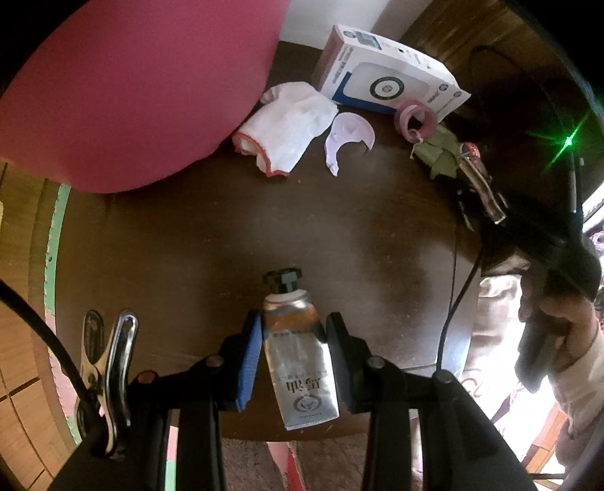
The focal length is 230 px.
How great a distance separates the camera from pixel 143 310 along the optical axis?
0.148 m

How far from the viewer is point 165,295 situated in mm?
152

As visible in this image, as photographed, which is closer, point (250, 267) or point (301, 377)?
point (301, 377)

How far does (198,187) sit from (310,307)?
12.2 cm

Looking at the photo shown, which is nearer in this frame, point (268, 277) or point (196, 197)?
point (268, 277)

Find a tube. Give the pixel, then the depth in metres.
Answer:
(298,362), 0.104 metres

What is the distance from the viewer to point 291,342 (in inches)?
4.20

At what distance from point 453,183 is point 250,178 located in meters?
0.217

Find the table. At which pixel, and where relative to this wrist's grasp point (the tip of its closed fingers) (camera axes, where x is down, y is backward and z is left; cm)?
[188, 246], offset (-4.1, -2.7, 7.8)

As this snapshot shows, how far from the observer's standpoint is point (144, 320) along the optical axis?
148 mm

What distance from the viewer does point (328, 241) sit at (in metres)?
0.177

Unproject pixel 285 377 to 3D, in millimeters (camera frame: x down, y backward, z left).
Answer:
(61, -103, 5)

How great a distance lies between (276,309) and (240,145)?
119 millimetres

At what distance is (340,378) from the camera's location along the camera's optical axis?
0.083 m

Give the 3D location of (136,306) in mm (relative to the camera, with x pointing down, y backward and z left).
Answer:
(40, -147, 124)

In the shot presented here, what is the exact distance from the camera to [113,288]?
14.4cm

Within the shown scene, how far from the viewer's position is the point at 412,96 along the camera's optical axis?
0.155 m

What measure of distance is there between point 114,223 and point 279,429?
228mm
